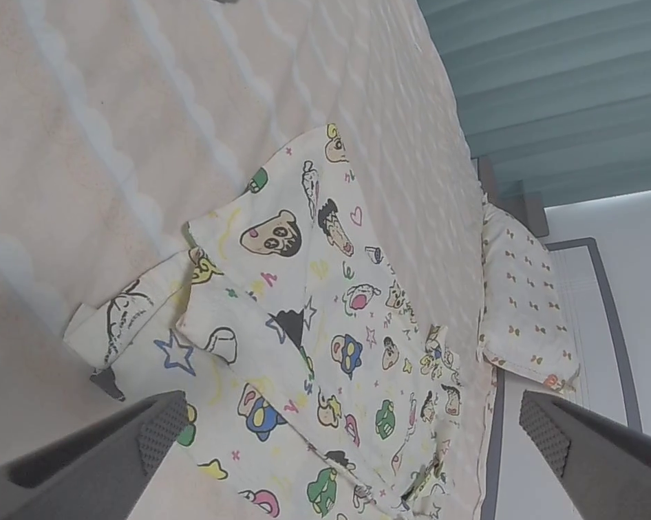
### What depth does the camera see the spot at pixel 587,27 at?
1006 millimetres.

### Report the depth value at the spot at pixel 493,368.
1054 millimetres.

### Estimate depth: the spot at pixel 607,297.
1132 millimetres.

